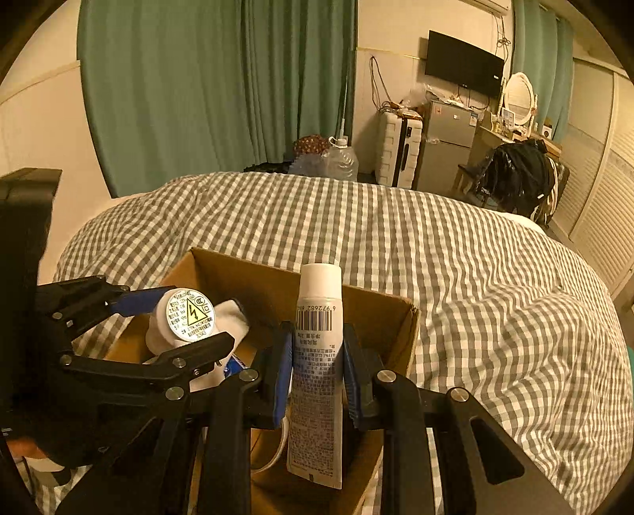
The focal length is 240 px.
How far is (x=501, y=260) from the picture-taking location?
1.109ft

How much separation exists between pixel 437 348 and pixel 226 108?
186.5cm

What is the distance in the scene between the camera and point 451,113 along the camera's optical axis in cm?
129.9

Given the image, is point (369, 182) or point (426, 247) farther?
point (369, 182)

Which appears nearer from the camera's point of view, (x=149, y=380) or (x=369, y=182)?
(x=149, y=380)

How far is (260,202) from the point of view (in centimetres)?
39.8

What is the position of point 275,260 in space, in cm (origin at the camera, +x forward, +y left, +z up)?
(32.9, 5.5, 0.6)

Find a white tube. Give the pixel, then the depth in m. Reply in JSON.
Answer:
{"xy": [317, 376], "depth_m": 0.096}

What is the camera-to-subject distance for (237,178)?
0.441 metres

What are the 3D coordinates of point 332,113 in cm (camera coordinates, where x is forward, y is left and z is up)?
(183.5, -14.2, 132.2)

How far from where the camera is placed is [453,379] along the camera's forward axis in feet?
0.650

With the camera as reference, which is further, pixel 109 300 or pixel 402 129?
pixel 402 129

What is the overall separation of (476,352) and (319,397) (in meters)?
0.208

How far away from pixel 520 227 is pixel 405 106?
1.633 metres

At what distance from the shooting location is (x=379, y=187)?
44.2 cm

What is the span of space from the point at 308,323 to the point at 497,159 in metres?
1.351

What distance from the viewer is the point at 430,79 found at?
1399 mm

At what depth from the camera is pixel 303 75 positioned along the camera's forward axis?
5.244 ft
